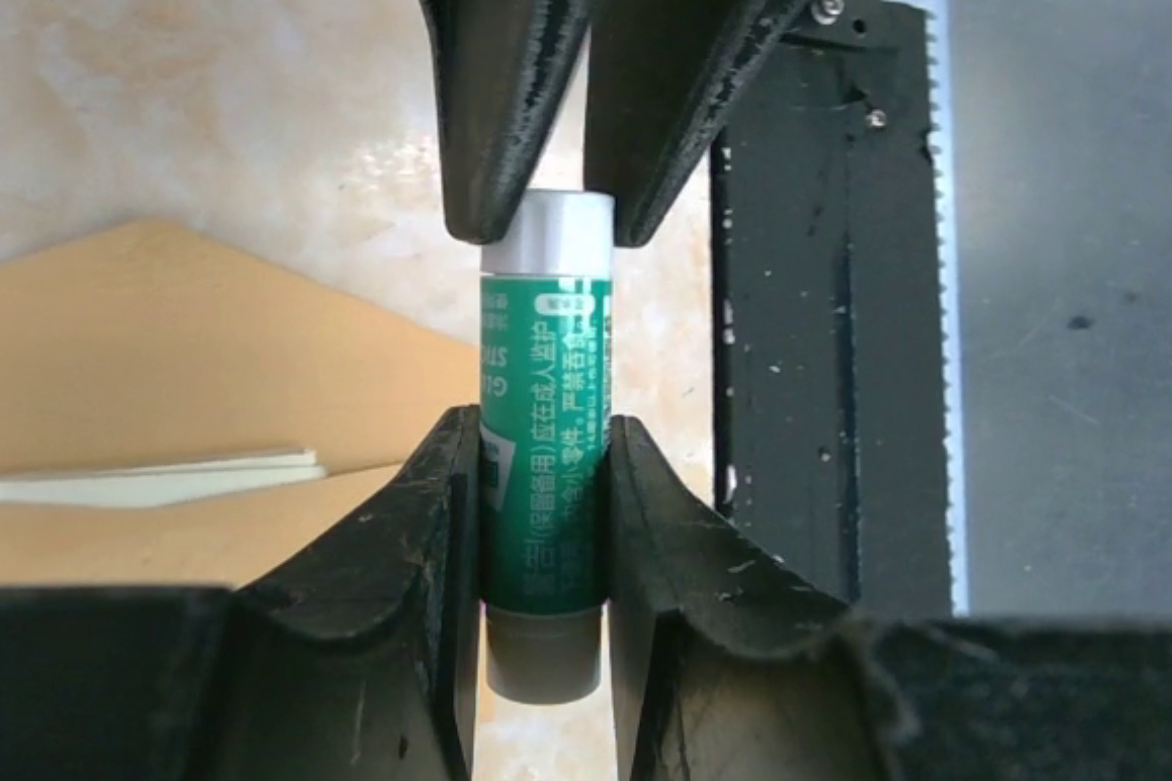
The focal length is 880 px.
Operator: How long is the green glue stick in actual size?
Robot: Roughly 2.9 inches.
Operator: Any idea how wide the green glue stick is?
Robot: It's about 0.7 inches across.
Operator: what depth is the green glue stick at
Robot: The depth is 4.7 inches.
